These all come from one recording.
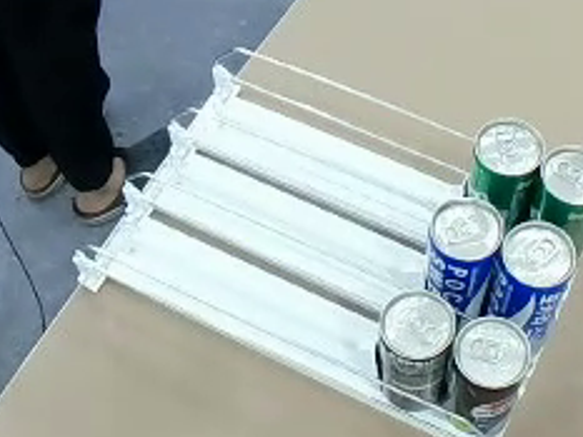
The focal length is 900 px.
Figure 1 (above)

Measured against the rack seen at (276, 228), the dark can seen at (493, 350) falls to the right in the image.
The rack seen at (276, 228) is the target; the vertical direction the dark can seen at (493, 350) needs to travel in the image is up.
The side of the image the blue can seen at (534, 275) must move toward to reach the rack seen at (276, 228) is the left.
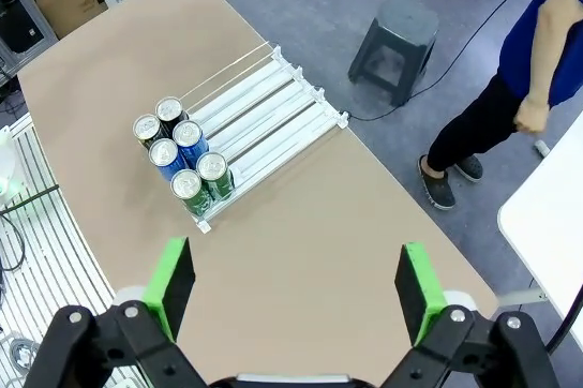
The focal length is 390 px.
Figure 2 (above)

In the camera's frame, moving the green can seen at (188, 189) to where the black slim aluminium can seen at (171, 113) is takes 2.0 in to the left, 5.1 in up and 2.9 in forward.
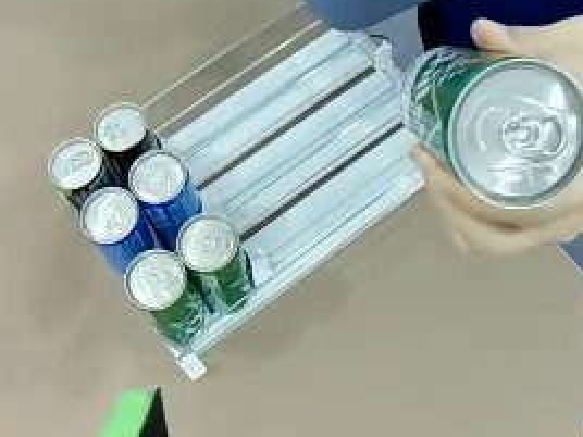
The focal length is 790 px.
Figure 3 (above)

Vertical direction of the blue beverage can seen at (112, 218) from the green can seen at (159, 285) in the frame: up
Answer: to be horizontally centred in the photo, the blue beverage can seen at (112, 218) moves right.
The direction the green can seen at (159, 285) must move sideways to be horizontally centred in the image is right.
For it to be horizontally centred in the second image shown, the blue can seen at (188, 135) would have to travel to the right.
